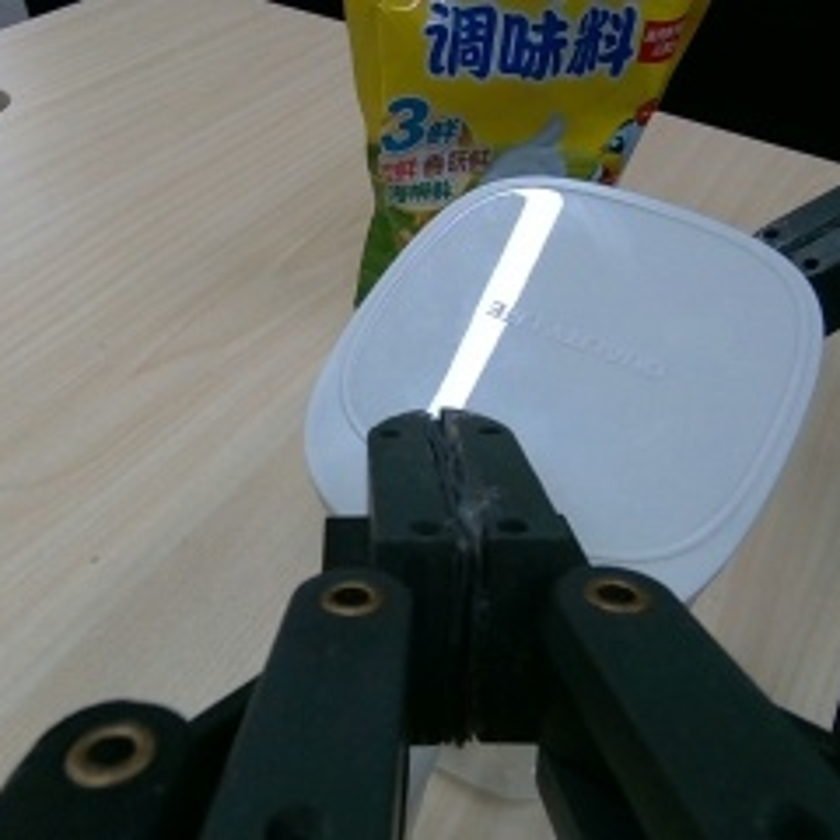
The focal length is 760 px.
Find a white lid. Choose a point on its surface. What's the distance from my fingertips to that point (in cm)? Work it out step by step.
Where the fingertips would meet: pixel (439, 470), depth ~ 11.4 cm
White lid: pixel (579, 313), depth ~ 14.0 cm
Ahead = object depth - fingertip depth = 14.0 - 11.4 = 2.6 cm
Right of the fingertips ~ 2.8 cm
Down from the fingertips ~ -2.7 cm
Distance = sqrt(ahead**2 + right**2 + down**2) = sqrt(2.6**2 + 2.8**2 + (-2.7)**2) = 4.7 cm
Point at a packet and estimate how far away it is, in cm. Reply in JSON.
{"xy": [512, 85], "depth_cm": 24.9}
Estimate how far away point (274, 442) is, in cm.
27.7
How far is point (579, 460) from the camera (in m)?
0.122
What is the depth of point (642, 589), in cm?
7.3
